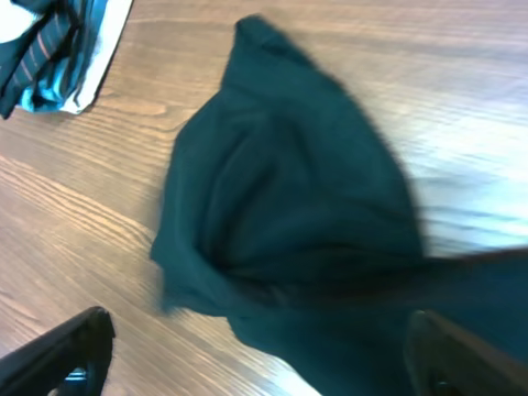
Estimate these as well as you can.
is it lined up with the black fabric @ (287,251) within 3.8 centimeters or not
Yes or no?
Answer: no
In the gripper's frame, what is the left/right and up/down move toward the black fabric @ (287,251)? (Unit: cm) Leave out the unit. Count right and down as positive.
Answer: (2.0, 7.5)
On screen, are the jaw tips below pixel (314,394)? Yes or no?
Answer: no
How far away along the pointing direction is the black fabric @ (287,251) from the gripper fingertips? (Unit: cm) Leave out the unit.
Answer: 15.1
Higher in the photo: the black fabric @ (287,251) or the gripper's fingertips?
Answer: the black fabric @ (287,251)
